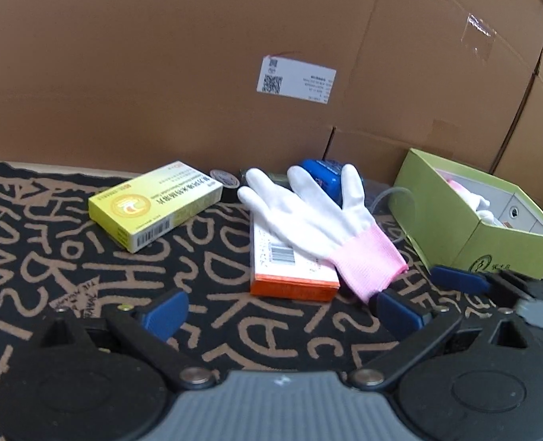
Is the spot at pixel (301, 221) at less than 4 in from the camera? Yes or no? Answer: No
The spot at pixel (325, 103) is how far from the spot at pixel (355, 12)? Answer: About 4.4 in
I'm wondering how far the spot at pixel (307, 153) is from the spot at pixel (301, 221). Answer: About 4.8 in
